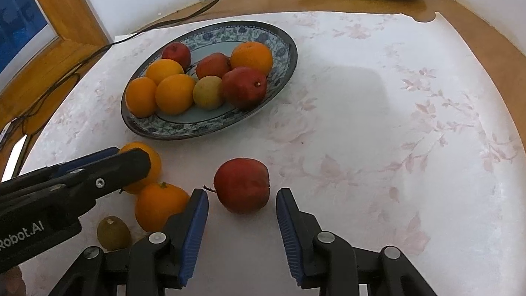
Operator: Pulling a string tight with the red fruit at (x=241, y=181) as the anchor and the orange at (x=160, y=200) as the far end, which way does it stretch in the image, right or left?
Robot: left
Operator: Numbering the items starting from the image's right edge, which gets number 1, the red fruit at (x=241, y=181) or the orange at (x=160, y=200)?
Robot: the red fruit
